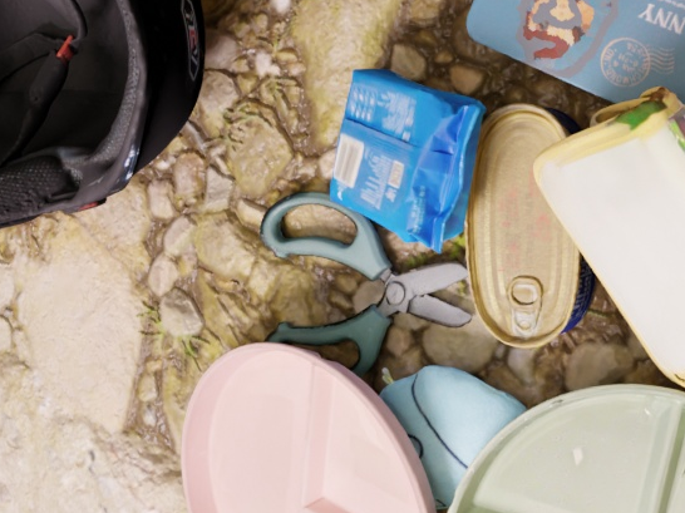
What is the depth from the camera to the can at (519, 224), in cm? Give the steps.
Edges: (510, 105), (539, 347)
Physical size across the line of sight ≈ 15.1 cm
Apparent size = sqrt((539 - 510)^2 + (347 - 105)^2) = 244 px
Focal length ≈ 1150 px
Depth = focal length * physical size / apparent size = 1150 * 15.1 / 244 = 71.2 cm
